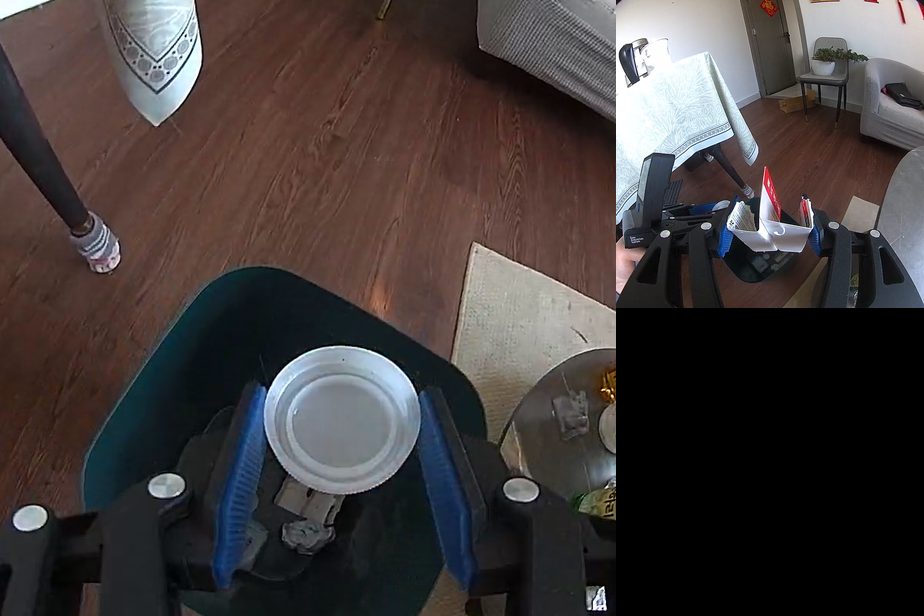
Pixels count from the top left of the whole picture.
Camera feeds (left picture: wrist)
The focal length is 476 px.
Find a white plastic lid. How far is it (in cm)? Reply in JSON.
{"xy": [342, 431], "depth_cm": 12.0}
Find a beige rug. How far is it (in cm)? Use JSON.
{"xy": [531, 322], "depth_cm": 71.9}
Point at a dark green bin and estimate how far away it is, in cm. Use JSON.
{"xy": [242, 332], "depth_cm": 38.9}
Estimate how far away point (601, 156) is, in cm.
104.7
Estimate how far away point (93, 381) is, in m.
0.510
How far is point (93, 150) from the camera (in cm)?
67.4
